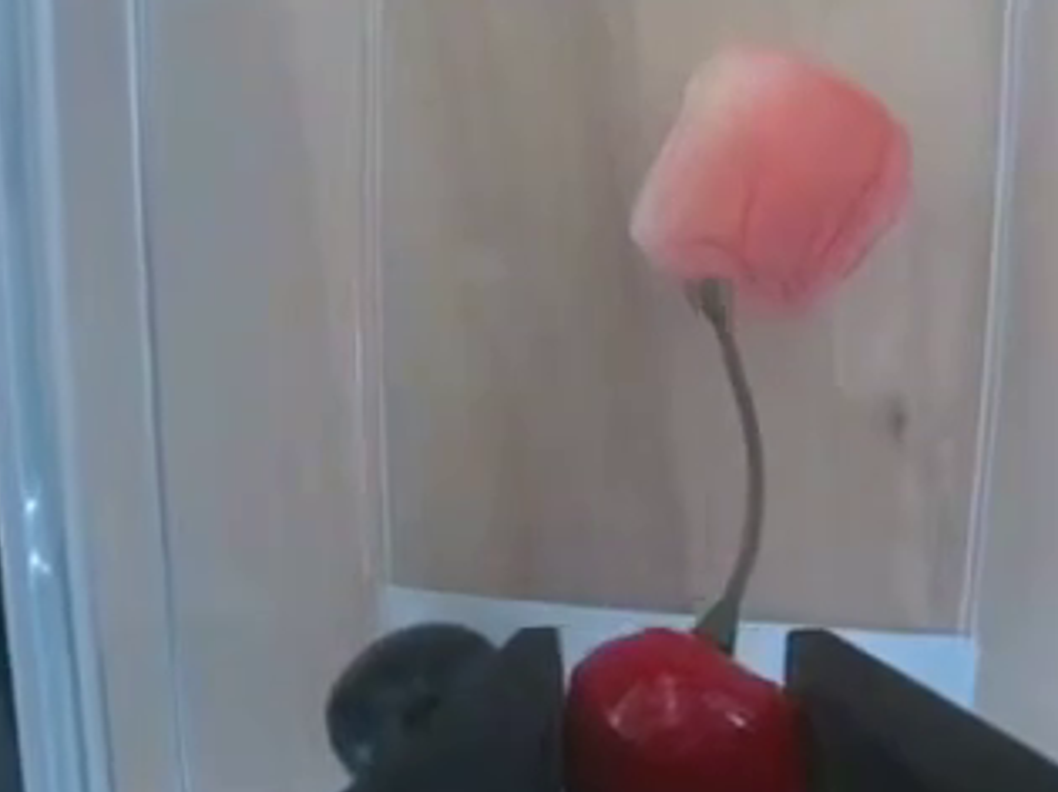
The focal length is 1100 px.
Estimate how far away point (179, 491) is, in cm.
15.9
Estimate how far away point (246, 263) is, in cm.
15.2
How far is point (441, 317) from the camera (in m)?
0.150
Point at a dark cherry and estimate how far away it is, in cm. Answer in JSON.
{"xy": [414, 662], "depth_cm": 15.4}
